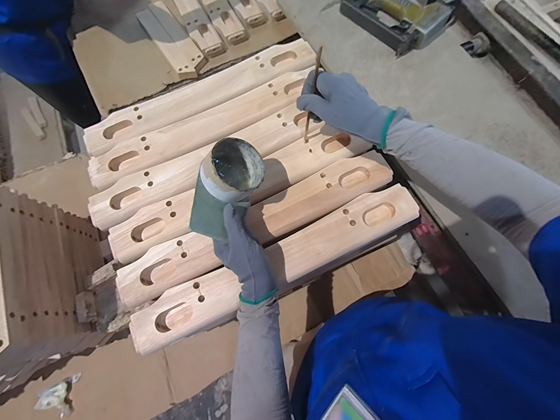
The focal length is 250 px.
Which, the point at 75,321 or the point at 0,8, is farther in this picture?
the point at 0,8

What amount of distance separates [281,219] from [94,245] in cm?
51.3

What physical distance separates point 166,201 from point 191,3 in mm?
689

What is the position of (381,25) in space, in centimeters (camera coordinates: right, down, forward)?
(21.5, -39.0, 52.6)

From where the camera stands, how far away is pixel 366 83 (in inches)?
20.01

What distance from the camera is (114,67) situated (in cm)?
72.1

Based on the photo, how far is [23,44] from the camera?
734 mm

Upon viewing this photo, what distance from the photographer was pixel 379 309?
0.42 m

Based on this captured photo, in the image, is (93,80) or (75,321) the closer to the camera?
(75,321)

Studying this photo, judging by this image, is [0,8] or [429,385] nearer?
[429,385]

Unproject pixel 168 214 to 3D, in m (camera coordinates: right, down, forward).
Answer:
(-0.193, 0.008, 0.431)

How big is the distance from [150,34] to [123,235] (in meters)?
0.66

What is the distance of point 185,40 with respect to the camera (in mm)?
712

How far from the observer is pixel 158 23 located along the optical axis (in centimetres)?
74.7

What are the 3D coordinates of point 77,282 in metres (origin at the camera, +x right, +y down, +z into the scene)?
(-0.427, 0.153, 0.523)

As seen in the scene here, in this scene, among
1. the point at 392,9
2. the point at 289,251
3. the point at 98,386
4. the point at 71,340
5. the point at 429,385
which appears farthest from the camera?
the point at 98,386

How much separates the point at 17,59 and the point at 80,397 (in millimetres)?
966

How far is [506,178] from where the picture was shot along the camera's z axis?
0.908 feet

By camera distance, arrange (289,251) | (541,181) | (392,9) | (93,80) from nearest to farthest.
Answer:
(541,181) → (289,251) → (392,9) → (93,80)

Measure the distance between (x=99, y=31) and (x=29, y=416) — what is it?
1180 mm

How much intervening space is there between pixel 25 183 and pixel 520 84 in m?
1.36

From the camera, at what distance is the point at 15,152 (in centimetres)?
170.4

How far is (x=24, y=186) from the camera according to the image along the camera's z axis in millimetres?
732
